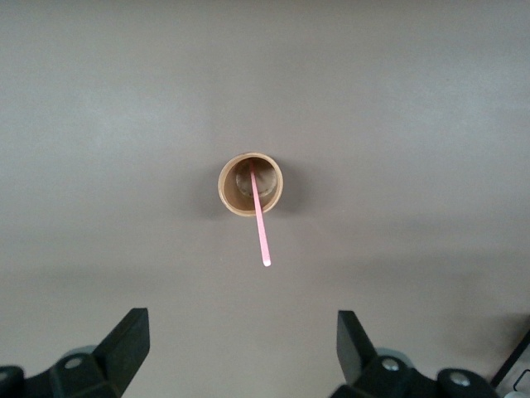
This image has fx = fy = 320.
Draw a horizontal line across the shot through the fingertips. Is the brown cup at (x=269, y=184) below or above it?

above

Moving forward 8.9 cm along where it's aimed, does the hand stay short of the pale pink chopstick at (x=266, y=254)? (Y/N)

Y

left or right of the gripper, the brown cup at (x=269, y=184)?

right

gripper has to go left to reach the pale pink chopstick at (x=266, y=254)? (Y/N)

N

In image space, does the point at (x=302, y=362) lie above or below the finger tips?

below

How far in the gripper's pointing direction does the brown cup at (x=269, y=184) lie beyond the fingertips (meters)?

0.361 m

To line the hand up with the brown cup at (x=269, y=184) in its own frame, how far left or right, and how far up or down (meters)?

right 0.018 m, then up 0.044 m

